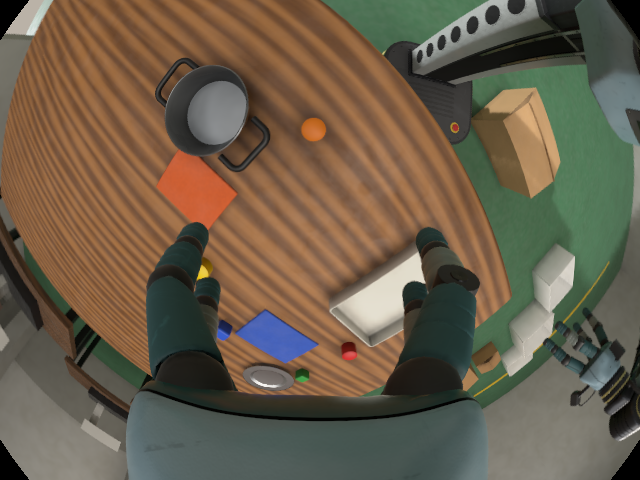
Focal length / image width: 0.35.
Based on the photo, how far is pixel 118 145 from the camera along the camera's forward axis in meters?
0.283

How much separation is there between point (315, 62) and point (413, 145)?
196 millimetres

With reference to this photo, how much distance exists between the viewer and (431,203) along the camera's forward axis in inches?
14.08

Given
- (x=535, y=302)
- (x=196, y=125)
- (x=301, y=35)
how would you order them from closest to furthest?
(x=301, y=35) < (x=196, y=125) < (x=535, y=302)

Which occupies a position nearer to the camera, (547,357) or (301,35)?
(301,35)

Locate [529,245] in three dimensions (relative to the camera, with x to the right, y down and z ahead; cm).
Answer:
(178.3, 4.7, 135.1)

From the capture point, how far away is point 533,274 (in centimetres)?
146.2

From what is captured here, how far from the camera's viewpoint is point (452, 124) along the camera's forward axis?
0.776 meters

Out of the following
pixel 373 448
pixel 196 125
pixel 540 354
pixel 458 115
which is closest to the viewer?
pixel 373 448

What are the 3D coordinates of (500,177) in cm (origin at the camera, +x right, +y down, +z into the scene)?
(113.7, -39.4, 107.7)

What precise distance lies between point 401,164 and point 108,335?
1.036 meters

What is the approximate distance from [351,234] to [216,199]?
231 mm

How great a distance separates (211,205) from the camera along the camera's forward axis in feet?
1.120

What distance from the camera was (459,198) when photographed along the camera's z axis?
35.4cm

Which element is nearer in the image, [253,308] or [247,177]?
[247,177]

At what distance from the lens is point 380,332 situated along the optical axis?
0.474 meters

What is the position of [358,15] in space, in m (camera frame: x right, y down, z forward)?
(0.194, -1.134, 0.735)

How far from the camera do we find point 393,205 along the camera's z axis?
0.358 m

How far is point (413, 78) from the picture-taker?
27.52 inches

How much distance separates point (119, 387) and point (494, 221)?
5.201m

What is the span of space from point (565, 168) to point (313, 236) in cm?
230.5

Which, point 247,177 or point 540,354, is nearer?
point 247,177

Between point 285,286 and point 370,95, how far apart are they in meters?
0.359
